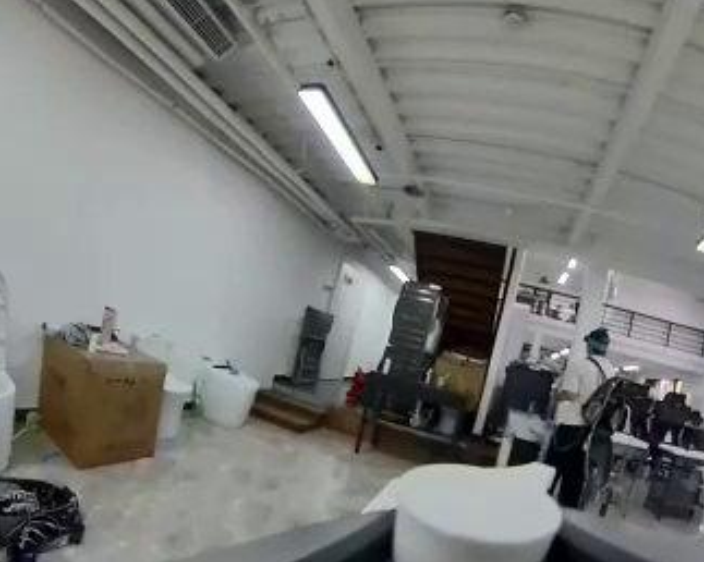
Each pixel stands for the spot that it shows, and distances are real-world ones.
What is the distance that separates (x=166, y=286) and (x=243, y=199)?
1.153 m

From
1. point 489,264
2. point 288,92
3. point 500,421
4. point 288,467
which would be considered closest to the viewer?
point 288,467

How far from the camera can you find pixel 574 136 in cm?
192.1

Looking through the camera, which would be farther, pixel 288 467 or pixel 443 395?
pixel 443 395

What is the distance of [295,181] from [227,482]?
2.716 metres

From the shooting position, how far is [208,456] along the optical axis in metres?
2.239

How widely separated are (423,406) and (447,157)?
246.1cm

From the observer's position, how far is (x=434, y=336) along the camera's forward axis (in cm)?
381.5

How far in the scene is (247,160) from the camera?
3.266 meters

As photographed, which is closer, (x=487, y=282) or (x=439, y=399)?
(x=439, y=399)

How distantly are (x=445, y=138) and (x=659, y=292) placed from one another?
5357 mm

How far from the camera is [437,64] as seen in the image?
1.942 meters

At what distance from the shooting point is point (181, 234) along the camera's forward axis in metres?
2.983

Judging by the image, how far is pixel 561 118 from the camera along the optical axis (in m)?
1.855

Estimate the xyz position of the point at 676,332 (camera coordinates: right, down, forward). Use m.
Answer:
(5.858, 0.657, 4.071)

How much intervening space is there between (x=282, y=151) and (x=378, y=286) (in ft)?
9.608

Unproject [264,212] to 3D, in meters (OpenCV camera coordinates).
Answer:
(-0.970, -0.763, 3.837)

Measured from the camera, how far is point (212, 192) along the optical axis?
3.188 metres

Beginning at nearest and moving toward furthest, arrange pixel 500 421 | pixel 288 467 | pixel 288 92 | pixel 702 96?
pixel 702 96
pixel 288 467
pixel 288 92
pixel 500 421

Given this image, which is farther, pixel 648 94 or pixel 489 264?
pixel 489 264

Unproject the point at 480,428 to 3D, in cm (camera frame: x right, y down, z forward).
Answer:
(135.2, 160.2, 313.5)

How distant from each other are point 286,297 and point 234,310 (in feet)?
2.804

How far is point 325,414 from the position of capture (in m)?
3.669
